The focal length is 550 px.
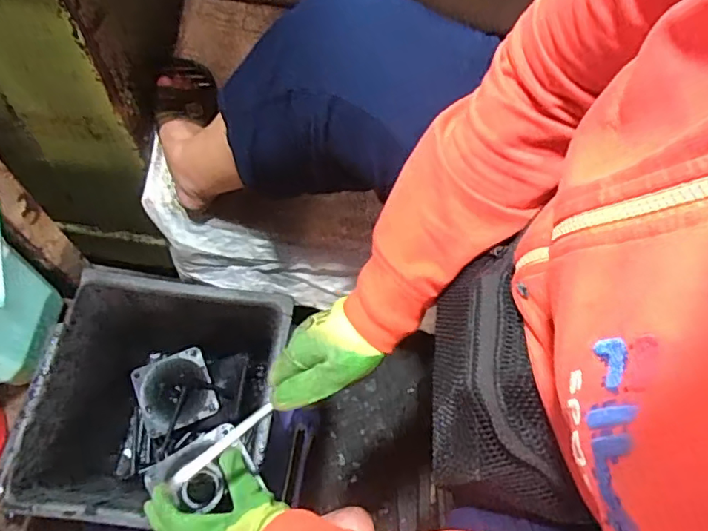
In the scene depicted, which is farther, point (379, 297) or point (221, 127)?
point (221, 127)

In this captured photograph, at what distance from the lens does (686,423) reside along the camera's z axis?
15.7 cm

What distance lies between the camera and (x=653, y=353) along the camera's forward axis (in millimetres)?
182

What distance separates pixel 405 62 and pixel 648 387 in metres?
0.36

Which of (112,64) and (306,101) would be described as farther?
(112,64)

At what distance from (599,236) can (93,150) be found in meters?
0.78

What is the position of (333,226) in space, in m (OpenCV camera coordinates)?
(-0.031, -0.057, 0.803)

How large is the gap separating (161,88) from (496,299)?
0.63 m

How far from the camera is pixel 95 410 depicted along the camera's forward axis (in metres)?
0.72

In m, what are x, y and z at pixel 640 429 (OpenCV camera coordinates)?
(0.090, 0.051, 0.172)

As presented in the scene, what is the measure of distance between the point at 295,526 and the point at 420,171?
0.936ft

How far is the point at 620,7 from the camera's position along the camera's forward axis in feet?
0.86

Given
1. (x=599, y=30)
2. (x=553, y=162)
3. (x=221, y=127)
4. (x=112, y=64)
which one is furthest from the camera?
(x=112, y=64)

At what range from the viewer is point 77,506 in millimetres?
504

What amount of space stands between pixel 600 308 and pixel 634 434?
0.177 ft

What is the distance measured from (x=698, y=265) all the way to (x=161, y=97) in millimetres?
759

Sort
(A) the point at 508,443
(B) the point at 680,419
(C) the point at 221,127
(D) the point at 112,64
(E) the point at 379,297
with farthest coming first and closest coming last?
(D) the point at 112,64 → (C) the point at 221,127 → (E) the point at 379,297 → (A) the point at 508,443 → (B) the point at 680,419

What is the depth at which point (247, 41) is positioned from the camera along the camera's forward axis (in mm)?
831

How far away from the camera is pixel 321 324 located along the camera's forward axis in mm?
448

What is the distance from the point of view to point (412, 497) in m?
0.99

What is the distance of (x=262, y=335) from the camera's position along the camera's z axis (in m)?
0.88

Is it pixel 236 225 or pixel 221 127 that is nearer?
pixel 221 127

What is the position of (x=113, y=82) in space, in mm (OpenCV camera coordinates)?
(-307, -233, 695)
